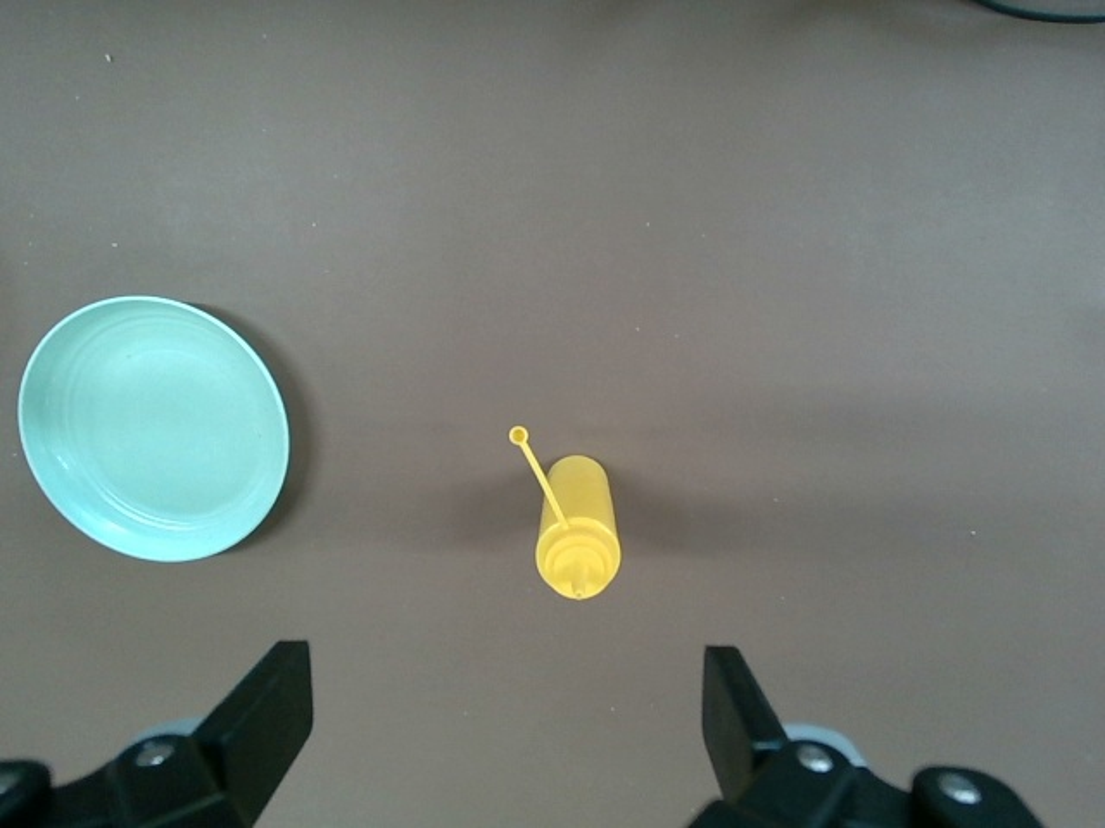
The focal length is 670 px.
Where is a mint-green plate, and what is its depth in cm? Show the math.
Pixel: (151, 413)
Opposite edges: (53, 329), (252, 527)
Size in pixels = √((252 - 53)² + (527 - 329)²) = 281 px
Real size ≈ 19.7 cm
Depth = focal length · real size / size in pixels = 670 · 19.7 / 281 = 47.0 cm
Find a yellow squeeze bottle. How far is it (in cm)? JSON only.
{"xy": [577, 535], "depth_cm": 36.0}
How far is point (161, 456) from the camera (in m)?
0.506
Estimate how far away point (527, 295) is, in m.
0.481
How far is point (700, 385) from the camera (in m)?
0.489
